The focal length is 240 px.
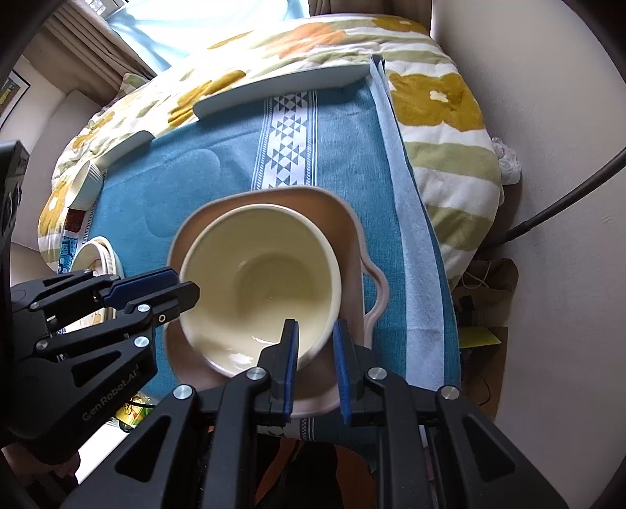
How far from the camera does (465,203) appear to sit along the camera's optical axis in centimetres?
32.8

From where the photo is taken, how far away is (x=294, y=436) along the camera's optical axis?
0.16 m

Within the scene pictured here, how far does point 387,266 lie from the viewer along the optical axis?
17.4 centimetres

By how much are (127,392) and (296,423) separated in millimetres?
137

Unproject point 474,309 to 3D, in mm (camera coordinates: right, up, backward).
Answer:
(471, -127, -579)

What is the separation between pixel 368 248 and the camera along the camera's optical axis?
18.0 cm

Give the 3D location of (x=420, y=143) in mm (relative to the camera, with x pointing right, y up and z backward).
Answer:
(190, 217, -354)

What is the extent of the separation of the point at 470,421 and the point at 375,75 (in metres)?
0.27

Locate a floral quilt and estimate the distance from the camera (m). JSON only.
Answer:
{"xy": [434, 98], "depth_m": 0.363}

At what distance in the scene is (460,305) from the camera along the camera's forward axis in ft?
1.89

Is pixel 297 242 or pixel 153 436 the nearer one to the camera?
pixel 153 436

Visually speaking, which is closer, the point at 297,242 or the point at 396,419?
the point at 396,419

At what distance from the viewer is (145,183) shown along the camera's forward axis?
0.26m

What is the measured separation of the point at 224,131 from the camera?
0.24 m

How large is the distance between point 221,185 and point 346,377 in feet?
0.72

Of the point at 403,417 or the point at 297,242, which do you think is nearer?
the point at 403,417

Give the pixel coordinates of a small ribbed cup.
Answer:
(88, 184)

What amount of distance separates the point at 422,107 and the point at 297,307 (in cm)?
46.7

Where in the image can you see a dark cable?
[567,196]

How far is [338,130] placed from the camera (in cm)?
20.8
